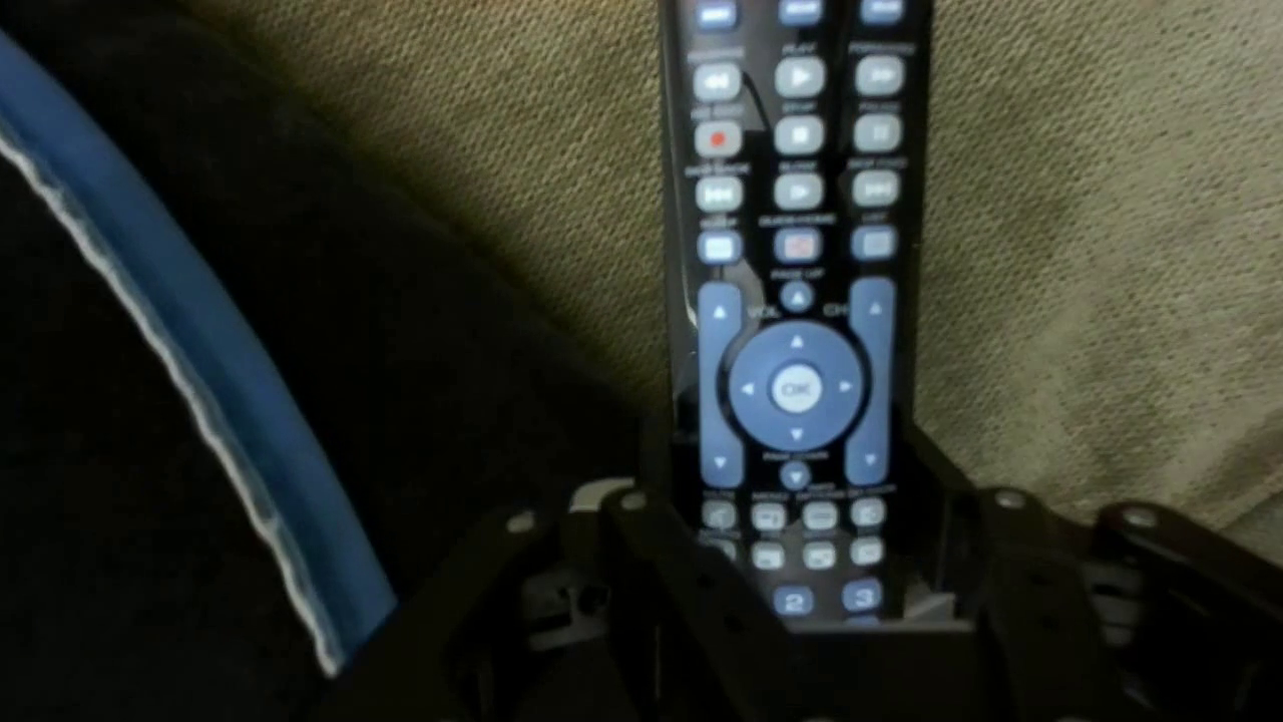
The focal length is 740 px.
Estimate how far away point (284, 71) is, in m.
0.260
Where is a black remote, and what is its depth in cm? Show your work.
Pixel: (795, 73)
Opposite edges: (669, 315), (915, 315)
Size in pixels = 915 - 669 = 246 px
Physical size ≈ 4.8 cm
Depth = focal length × physical size / size in pixels = 740 × 4.8 / 246 = 14.4 cm
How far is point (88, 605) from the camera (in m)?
0.120
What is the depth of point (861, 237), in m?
0.139
